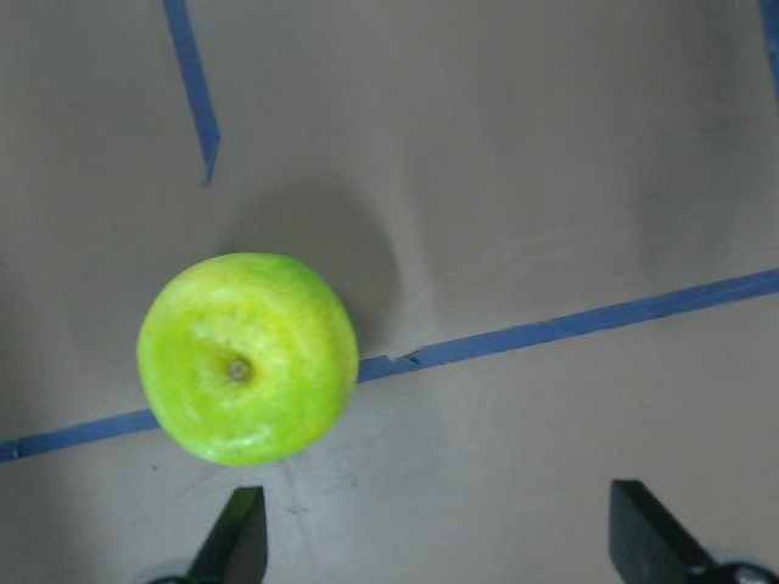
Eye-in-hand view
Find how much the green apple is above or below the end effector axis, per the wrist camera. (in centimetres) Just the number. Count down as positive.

-3.3

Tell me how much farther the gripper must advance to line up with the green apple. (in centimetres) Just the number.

4.6

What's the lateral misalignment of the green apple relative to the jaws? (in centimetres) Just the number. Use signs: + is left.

+6.4

